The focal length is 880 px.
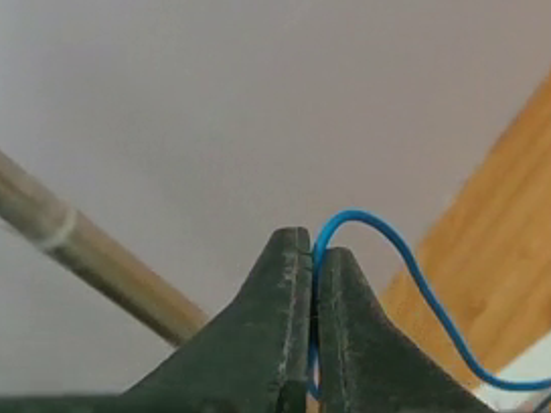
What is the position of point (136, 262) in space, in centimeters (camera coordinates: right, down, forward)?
(-5.9, 2.3, 38.3)

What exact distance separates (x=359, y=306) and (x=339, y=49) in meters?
0.536

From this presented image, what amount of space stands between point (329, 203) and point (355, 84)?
0.305 feet

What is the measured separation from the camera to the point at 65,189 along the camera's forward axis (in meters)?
0.543

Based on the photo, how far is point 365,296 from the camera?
116 mm

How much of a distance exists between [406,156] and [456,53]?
94 mm

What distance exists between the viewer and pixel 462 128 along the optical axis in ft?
2.387

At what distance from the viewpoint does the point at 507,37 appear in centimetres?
72.8

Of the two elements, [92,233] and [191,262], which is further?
[191,262]

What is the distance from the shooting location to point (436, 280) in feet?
2.303

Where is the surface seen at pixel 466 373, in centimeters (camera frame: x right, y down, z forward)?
(13.9, 12.0, 63.1)

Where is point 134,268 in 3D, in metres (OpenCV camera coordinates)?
(-0.059, 0.026, 0.380)

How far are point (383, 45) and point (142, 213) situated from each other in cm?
22.3

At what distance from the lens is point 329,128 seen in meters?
0.647

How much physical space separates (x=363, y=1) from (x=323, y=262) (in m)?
0.526

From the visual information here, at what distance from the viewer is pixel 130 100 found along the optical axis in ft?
1.803

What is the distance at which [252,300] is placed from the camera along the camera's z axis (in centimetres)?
11.3

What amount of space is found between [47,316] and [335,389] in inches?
19.62

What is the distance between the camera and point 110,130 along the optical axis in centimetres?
54.9
